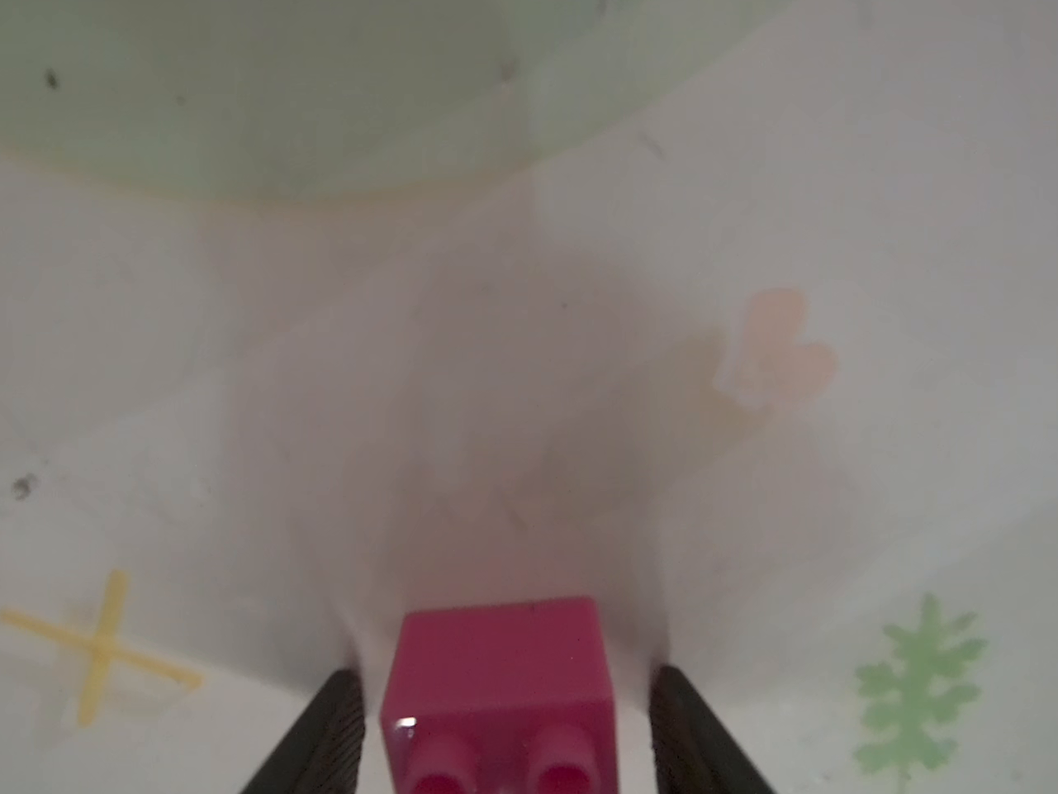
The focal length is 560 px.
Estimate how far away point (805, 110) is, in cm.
7.1
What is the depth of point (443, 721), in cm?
7.4
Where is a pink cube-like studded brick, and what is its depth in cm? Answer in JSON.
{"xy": [497, 716], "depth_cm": 7.3}
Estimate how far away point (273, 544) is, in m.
0.090
